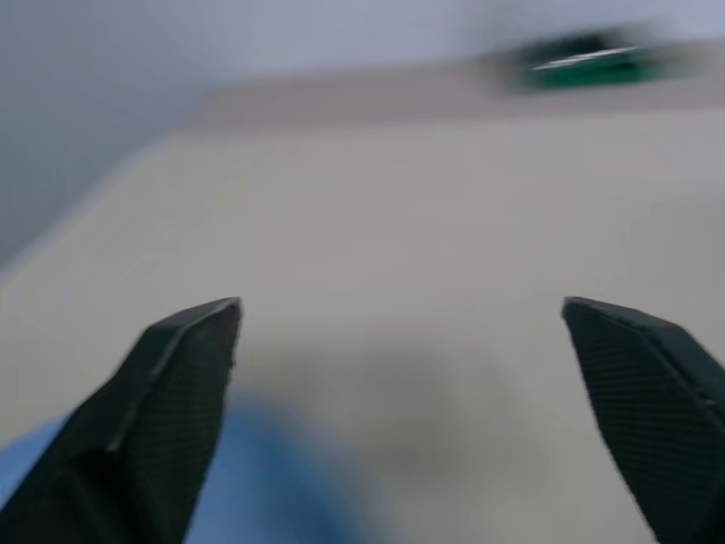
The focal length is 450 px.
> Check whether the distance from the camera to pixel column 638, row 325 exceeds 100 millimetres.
No.
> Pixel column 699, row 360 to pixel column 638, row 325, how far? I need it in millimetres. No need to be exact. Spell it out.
Ten millimetres.
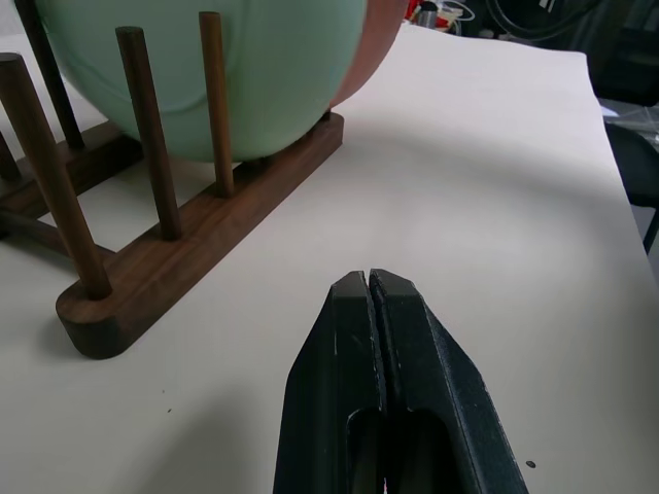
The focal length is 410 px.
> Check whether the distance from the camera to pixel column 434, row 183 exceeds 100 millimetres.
Yes.
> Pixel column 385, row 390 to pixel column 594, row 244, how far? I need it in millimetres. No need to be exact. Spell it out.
Two hundred thirteen millimetres.
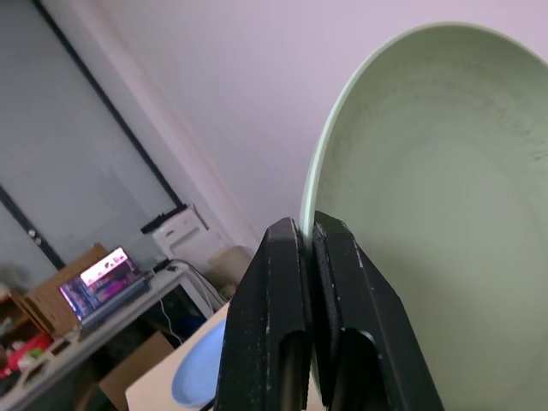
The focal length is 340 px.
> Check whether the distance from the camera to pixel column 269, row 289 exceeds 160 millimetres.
No.
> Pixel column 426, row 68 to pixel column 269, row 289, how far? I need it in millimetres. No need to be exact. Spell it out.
One hundred eighteen millimetres.
